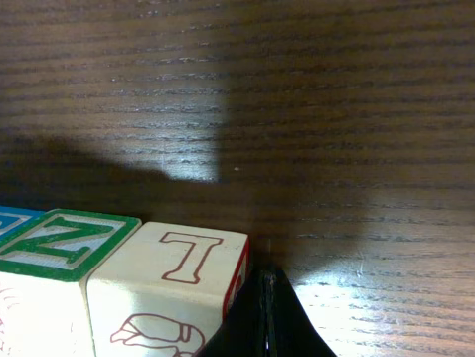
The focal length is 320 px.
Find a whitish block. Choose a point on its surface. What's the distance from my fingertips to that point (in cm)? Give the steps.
Where the fingertips would meet: pixel (257, 296), depth ≈ 9.5 cm
Whitish block: pixel (163, 287), depth ≈ 7.0 cm
Ahead = object depth − fingertip depth = 7.0 − 9.5 = -2.5 cm
Right of the fingertips ≈ -2.1 cm
Down from the fingertips ≈ -1.1 cm
Distance = √(ahead² + right² + down²) = √((-2.5)² + (-2.1)² + (-1.1)²) = 3.4 cm
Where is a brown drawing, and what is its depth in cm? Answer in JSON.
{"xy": [149, 331], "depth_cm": 7.3}
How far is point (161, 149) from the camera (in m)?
0.087
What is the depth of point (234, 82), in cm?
7.8
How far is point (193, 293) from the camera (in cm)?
6.9
